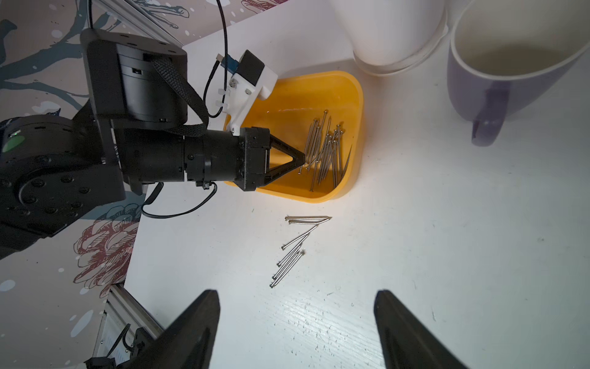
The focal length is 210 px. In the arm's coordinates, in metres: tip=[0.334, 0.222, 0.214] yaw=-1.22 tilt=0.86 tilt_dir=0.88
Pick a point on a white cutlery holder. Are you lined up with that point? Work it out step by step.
White cutlery holder: at (392, 31)
Going straight down, the gripper lands at: (377, 262)
Gap right in the picture ≈ 0.050 m
Gap up in the picture ≈ 0.233 m
Picture right, in the arm's axes = (cos(yaw), sin(yaw)) = (cos(-1.22), sin(-1.22)) = (0.344, -0.939)
Picture up, in the arm's axes = (-sin(yaw), cos(yaw)) = (0.939, 0.344)
Move = gap right × picture right + gap up × picture up = 0.050 × (0.344, -0.939) + 0.233 × (0.939, 0.344) = (0.236, 0.033) m
Goal = tip + move = (0.334, 0.222) + (0.236, 0.033) = (0.570, 0.255) m
Distance to move = √(0.236² + 0.033²) = 0.238 m
Lined up (within 0.02 m)? 0.238 ≥ 0.02, so no
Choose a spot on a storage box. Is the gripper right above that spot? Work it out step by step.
Storage box: at (359, 95)
Going straight down, the gripper lands at: (377, 262)
Gap right in the picture ≈ 0.008 m (measured parallel to the ground, though from here the point appears left of the landing spot)
Gap up in the picture ≈ 0.181 m
Picture right, in the arm's axes = (cos(yaw), sin(yaw)) = (cos(-1.22), sin(-1.22)) = (0.344, -0.939)
Picture up, in the arm's axes = (-sin(yaw), cos(yaw)) = (0.939, 0.344)
Move = gap right × picture right + gap up × picture up = 0.008 × (0.344, -0.939) + 0.181 × (0.939, 0.344) = (0.173, 0.055) m
Goal = tip + move = (0.334, 0.222) + (0.173, 0.055) = (0.507, 0.277) m
Distance to move = √(0.173² + 0.055²) = 0.182 m
Lined up (within 0.02 m)? 0.182 ≥ 0.02, so no
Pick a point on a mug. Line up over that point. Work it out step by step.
Mug: at (510, 79)
Going straight down, the gripper lands at: (377, 262)
Gap right in the picture ≈ 0.121 m
Gap up in the picture ≈ 0.132 m
Picture right, in the arm's axes = (cos(yaw), sin(yaw)) = (cos(-1.22), sin(-1.22)) = (0.344, -0.939)
Picture up, in the arm's axes = (-sin(yaw), cos(yaw)) = (0.939, 0.344)
Move = gap right × picture right + gap up × picture up = 0.121 × (0.344, -0.939) + 0.132 × (0.939, 0.344) = (0.166, -0.068) m
Goal = tip + move = (0.334, 0.222) + (0.166, -0.068) = (0.500, 0.154) m
Distance to move = √(0.166² + (-0.068)²) = 0.179 m
Lined up before moving (within 0.02 m)? 0.179 ≥ 0.02, so no
